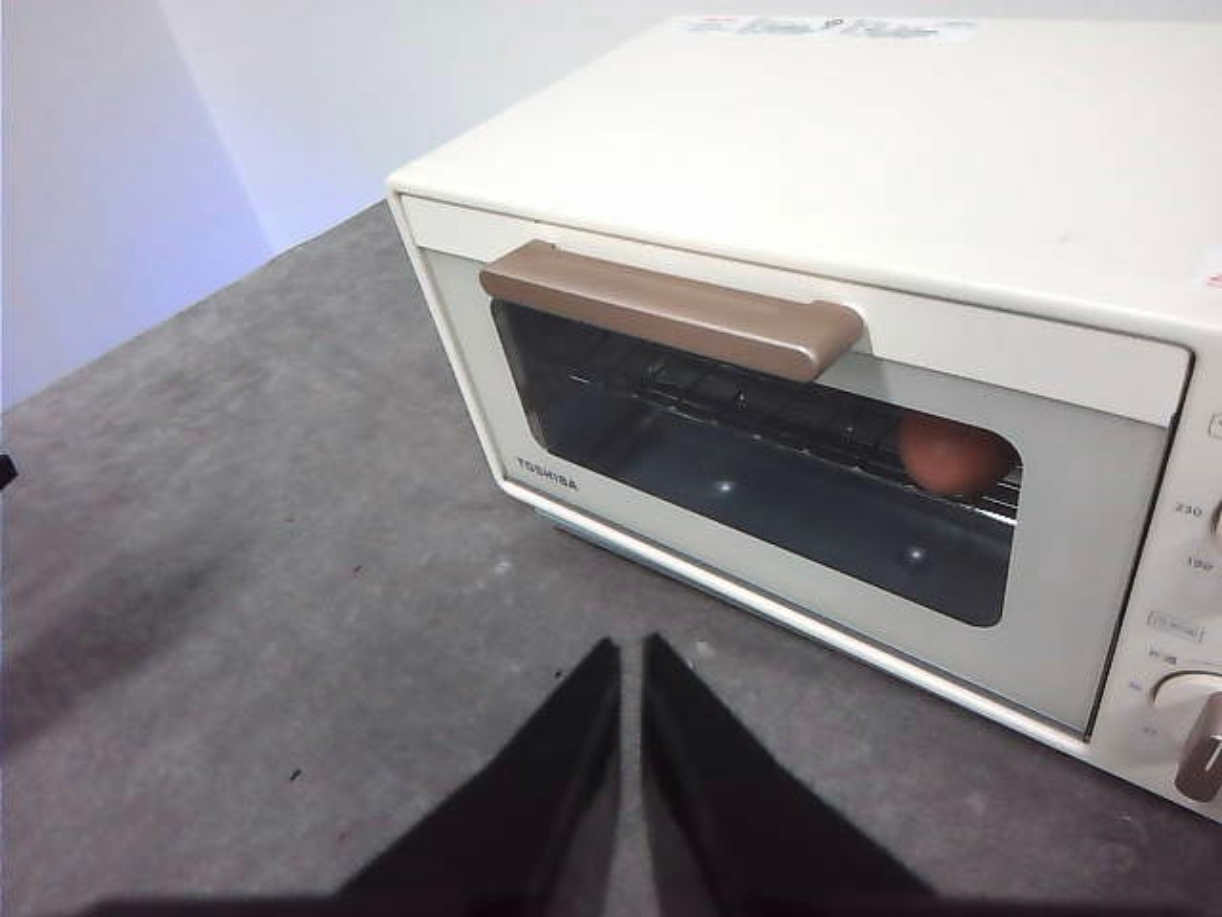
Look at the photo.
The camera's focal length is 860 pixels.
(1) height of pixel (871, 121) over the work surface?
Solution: 20.1 centimetres.
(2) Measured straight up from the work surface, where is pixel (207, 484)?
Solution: 0.0 centimetres.
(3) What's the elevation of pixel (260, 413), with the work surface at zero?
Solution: 0.0 centimetres.
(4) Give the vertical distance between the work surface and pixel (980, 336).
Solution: 18.7 centimetres.
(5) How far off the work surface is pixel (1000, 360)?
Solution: 18.1 centimetres.
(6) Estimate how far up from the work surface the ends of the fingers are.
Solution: 22.0 centimetres.
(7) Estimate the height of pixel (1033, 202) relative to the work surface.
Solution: 20.1 centimetres.
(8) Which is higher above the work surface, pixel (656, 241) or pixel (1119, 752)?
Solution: Pixel (656, 241).
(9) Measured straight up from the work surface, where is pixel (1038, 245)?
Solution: 20.1 centimetres.
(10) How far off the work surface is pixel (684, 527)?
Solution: 5.1 centimetres.
